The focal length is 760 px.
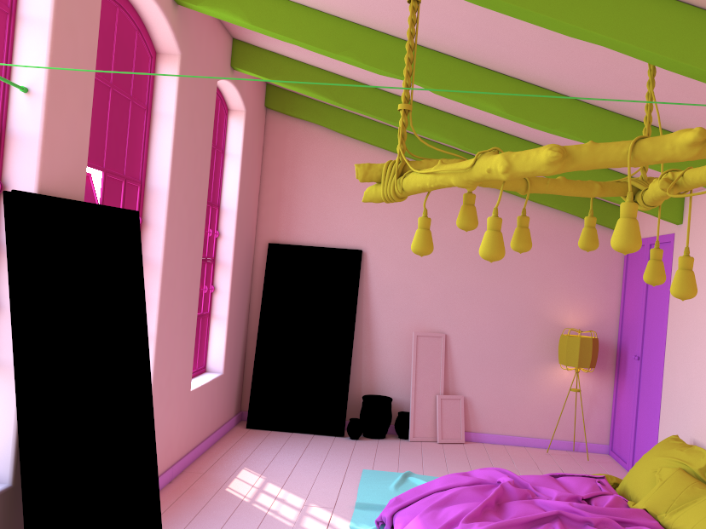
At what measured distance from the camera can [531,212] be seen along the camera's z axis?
908 centimetres

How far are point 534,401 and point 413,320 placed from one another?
1754 millimetres

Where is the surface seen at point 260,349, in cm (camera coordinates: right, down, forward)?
(-110, 101, 903)

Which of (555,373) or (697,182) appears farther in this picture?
(555,373)

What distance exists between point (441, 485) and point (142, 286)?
2760mm

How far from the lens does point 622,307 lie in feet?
29.2

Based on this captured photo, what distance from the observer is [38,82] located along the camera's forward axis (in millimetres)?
3949

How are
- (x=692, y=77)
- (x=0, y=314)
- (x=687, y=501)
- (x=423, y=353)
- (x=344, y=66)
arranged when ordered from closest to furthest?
(x=692, y=77) < (x=0, y=314) < (x=687, y=501) < (x=344, y=66) < (x=423, y=353)

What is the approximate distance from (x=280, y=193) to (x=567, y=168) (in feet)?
22.7

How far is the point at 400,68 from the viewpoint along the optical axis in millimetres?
5529

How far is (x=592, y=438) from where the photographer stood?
8994 mm

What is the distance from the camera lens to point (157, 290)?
5.98 metres

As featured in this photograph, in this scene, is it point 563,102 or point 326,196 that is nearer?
point 563,102

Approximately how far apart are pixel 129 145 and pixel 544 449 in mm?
6012

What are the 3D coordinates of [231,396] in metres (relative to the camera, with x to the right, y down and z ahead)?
(-1.40, 1.52, 8.75)

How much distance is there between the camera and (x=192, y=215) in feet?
21.8

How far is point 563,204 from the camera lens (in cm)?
893

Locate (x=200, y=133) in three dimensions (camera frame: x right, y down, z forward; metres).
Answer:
(-1.33, -1.15, 6.68)

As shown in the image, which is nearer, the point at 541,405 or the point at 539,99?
the point at 539,99

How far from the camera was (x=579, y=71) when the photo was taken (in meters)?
4.85

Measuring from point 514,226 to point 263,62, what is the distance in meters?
3.61

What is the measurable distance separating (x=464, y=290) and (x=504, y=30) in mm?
4864

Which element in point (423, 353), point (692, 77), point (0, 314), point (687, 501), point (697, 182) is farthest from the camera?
point (423, 353)
